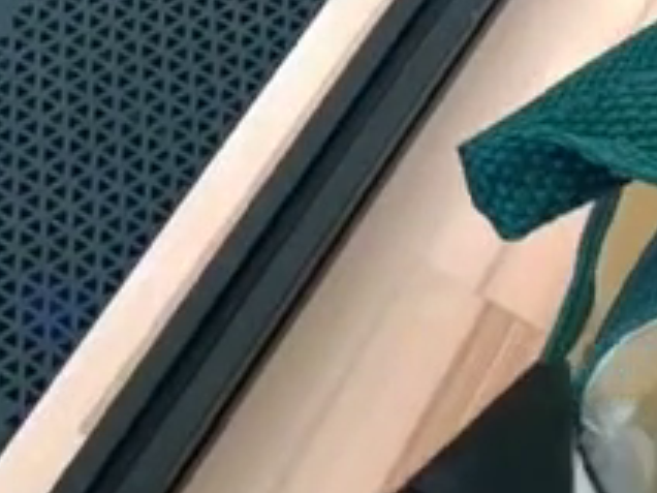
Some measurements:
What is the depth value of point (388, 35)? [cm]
Approximately 26 cm.

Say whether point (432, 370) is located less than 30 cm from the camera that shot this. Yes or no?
yes

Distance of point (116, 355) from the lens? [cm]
About 25 cm.

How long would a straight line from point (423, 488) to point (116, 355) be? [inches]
My estimate is 7 in.

